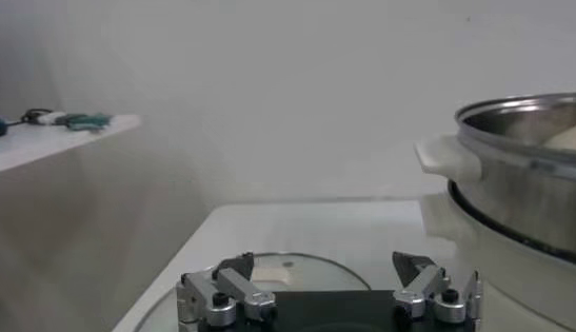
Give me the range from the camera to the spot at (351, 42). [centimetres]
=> 60.6 centimetres
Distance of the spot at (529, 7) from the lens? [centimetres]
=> 54.6 centimetres
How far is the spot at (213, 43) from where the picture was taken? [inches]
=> 25.3 inches
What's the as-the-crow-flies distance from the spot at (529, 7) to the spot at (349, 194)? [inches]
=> 17.3 inches
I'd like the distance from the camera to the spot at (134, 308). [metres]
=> 0.444 metres
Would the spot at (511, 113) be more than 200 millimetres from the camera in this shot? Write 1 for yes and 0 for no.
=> 1
